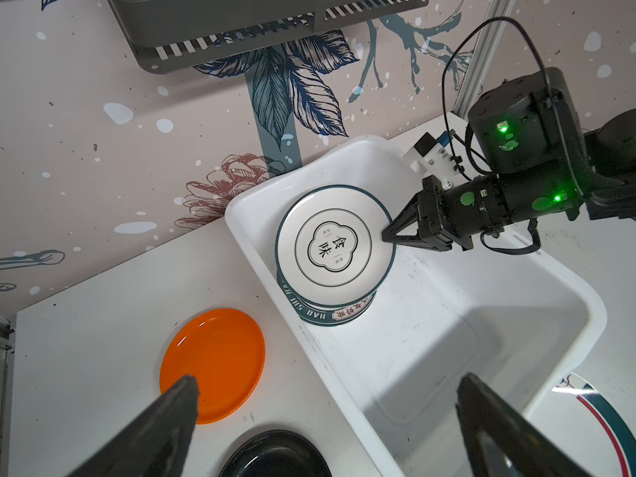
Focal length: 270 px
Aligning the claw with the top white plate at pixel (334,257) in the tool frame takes 1.8 cm to the right and 13.6 cm down.
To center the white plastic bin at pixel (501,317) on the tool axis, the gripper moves 28.0 cm to the right and 21.2 cm down.
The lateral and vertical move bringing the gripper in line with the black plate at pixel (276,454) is 6.0 cm to the left and 29.9 cm down.
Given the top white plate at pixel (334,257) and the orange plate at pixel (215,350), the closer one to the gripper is the top white plate.
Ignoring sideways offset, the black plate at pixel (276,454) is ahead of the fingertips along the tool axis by 12.6 cm.
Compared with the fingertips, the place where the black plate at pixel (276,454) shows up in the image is lower.
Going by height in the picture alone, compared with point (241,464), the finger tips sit higher.
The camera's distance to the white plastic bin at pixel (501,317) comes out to 42.2 cm.
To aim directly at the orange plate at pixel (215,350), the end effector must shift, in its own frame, down.
